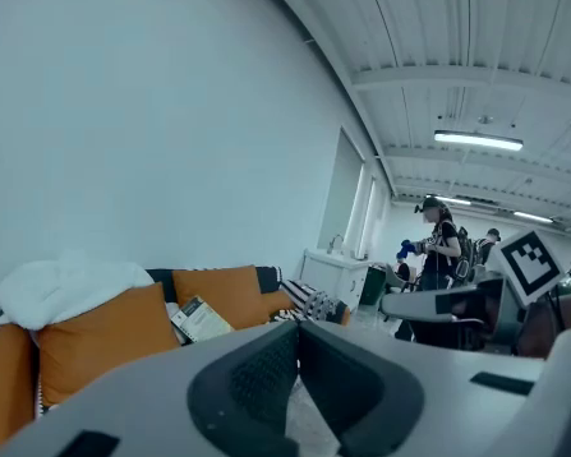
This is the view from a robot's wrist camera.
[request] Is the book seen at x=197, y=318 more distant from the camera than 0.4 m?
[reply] yep
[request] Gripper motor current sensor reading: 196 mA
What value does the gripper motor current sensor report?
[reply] The gripper motor current sensor reports 196 mA.
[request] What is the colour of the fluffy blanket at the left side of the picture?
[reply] The fluffy blanket is white.
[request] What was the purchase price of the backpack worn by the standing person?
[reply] The price of the backpack cannot be determined from the photo.
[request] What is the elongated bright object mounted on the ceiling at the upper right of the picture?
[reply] A ceiling light fixture.
